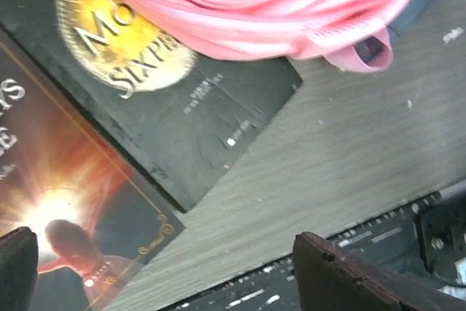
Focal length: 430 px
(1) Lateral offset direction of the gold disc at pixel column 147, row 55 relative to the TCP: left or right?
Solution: Left.
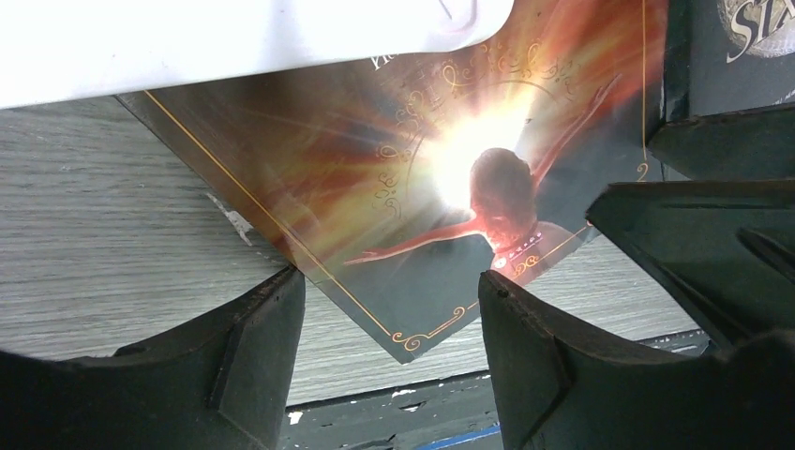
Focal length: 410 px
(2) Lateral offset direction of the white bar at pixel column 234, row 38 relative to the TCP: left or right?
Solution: Left.
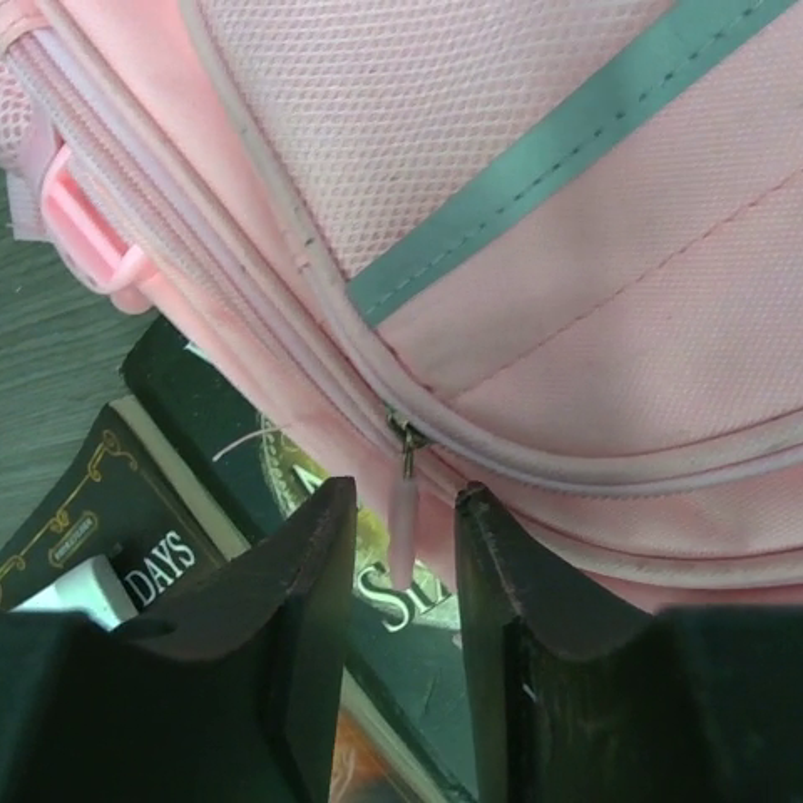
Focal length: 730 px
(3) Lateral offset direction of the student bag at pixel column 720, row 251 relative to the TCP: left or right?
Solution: Right.
